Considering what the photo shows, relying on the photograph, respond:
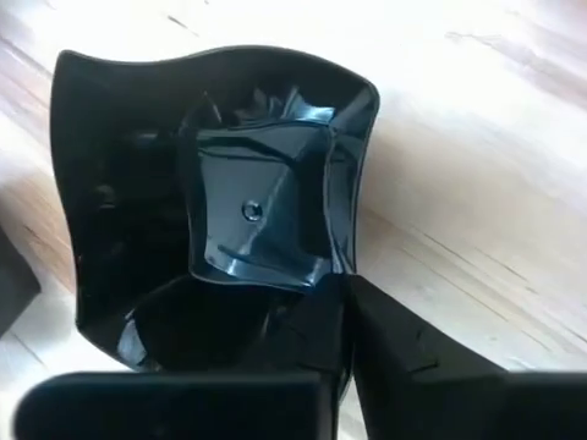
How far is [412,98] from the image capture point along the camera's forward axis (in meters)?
0.113

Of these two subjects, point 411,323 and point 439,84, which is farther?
point 439,84

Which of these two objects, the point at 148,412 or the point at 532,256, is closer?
the point at 148,412

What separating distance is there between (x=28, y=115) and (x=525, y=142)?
0.196m

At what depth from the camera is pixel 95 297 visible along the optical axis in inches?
5.09

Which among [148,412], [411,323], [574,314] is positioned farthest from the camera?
[574,314]

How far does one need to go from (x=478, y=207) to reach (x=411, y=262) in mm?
25

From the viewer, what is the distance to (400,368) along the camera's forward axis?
0.204 ft

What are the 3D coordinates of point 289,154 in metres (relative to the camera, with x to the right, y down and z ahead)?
(-0.001, -0.017, 0.103)

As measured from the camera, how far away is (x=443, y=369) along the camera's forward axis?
5.8 cm

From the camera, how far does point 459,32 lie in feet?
0.346

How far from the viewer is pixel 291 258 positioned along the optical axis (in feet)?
0.360

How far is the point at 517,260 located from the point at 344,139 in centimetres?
5.9

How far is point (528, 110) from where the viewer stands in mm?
101

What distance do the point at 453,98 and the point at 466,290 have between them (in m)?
0.055

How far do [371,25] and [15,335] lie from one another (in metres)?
0.222

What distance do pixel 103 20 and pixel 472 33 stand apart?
133mm

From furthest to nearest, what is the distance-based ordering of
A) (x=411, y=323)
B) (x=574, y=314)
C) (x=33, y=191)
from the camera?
(x=33, y=191) > (x=574, y=314) > (x=411, y=323)

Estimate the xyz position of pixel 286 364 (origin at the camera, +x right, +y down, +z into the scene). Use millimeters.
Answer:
(-1, 22, 60)

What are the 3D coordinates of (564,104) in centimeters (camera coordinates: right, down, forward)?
(6.8, -2.9, 9.8)

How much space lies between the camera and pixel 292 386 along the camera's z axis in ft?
0.113

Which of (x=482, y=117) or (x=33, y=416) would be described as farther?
(x=482, y=117)

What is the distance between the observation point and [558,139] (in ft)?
0.328
